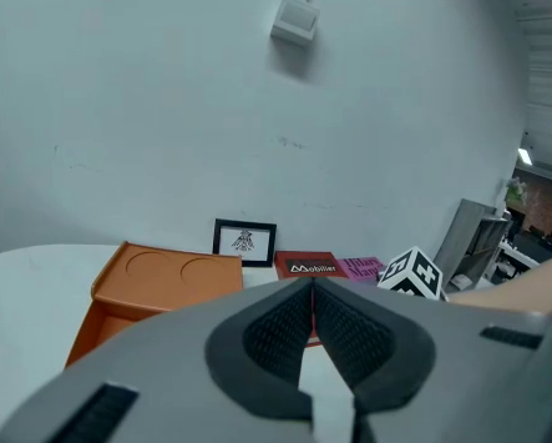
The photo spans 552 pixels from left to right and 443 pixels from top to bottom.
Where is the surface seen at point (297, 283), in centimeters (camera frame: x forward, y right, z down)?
(10.6, 1.1, 3.5)

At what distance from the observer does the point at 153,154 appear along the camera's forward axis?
1.206ft

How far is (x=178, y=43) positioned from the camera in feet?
0.868

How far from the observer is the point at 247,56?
11.93 inches

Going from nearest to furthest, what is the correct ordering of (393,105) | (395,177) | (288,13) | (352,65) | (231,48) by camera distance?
(288,13) < (231,48) < (352,65) < (393,105) < (395,177)

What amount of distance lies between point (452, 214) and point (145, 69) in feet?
4.190

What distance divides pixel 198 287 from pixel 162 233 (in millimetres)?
218

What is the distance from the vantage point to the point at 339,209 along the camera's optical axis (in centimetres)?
52.8

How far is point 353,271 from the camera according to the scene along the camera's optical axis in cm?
49.6

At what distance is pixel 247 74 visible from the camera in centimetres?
32.2

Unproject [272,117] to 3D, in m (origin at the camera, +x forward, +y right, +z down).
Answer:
(0.377, -0.013, -0.227)

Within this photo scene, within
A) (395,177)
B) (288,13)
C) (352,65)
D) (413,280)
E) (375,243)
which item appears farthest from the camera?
(375,243)

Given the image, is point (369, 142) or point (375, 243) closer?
point (369, 142)

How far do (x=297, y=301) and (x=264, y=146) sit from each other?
376 mm

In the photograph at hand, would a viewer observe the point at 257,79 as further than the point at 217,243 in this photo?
No

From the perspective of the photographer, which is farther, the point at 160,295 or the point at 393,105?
the point at 393,105

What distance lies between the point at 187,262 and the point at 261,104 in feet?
1.176

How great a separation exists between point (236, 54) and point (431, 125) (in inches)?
25.40

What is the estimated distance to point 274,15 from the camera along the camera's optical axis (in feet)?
0.854

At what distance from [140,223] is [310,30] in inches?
23.13

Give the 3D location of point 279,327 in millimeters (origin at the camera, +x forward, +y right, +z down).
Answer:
(80, 1, 47)

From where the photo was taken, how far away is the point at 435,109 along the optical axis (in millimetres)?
427

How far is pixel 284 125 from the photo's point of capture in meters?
0.390
